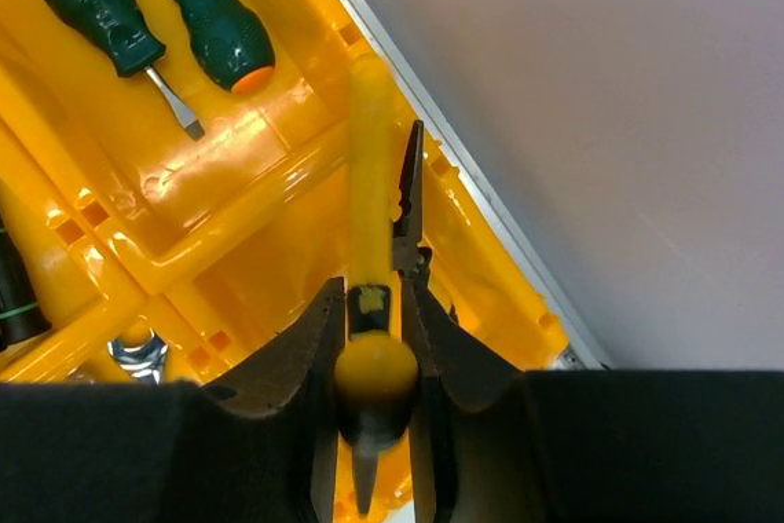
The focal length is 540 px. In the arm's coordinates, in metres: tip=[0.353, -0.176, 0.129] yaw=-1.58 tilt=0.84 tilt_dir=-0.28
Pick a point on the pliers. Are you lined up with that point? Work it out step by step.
Pliers: pixel (369, 171)
Spot straight below the gripper: (296, 242)
Error right in the picture ≈ -0.003 m
Error up in the picture ≈ 0.034 m
Picture right, in the arm's axes = (cos(yaw), sin(yaw)) = (cos(-1.58), sin(-1.58)) = (-0.009, -1.000)
Picture up, in the arm's axes = (-sin(yaw), cos(yaw)) = (1.000, -0.009)
Move = error right × picture right + error up × picture up = -0.003 × (-0.009, -1.000) + 0.034 × (1.000, -0.009) = (0.034, 0.003) m
Goal = tip + move = (0.353, -0.176) + (0.034, 0.003) = (0.387, -0.173) m
Length of the move = √(0.034² + 0.003²) = 0.034 m
Lined up (within 0.02 m)? 0.034 ≥ 0.02, so no
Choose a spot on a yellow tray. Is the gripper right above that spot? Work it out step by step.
Yellow tray: pixel (138, 247)
Spot straight below the gripper: (296, 242)
Error right in the picture ≈ -0.066 m
Error up in the picture ≈ 0.009 m
Picture right, in the arm's axes = (cos(yaw), sin(yaw)) = (cos(-1.58), sin(-1.58)) = (-0.009, -1.000)
Picture up, in the arm's axes = (-sin(yaw), cos(yaw)) = (1.000, -0.009)
Move = error right × picture right + error up × picture up = -0.066 × (-0.009, -1.000) + 0.009 × (1.000, -0.009) = (0.010, 0.066) m
Goal = tip + move = (0.353, -0.176) + (0.010, 0.066) = (0.363, -0.110) m
Length of the move = √(0.010² + 0.066²) = 0.067 m
Lined up (within 0.02 m)? 0.067 ≥ 0.02, so no
